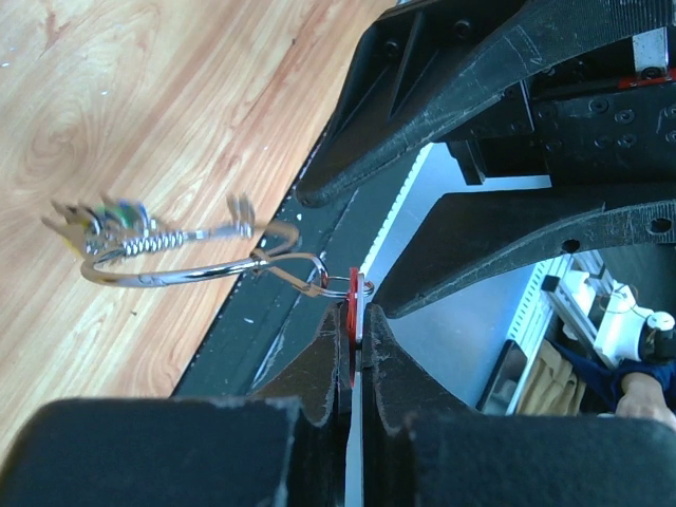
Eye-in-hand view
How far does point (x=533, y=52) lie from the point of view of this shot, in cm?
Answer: 13 cm.
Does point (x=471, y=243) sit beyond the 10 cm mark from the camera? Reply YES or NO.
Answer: YES.
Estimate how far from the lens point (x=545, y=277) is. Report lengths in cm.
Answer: 77 cm.
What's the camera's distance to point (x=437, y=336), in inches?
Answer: 24 in.
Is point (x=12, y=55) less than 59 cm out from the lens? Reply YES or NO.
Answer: YES.
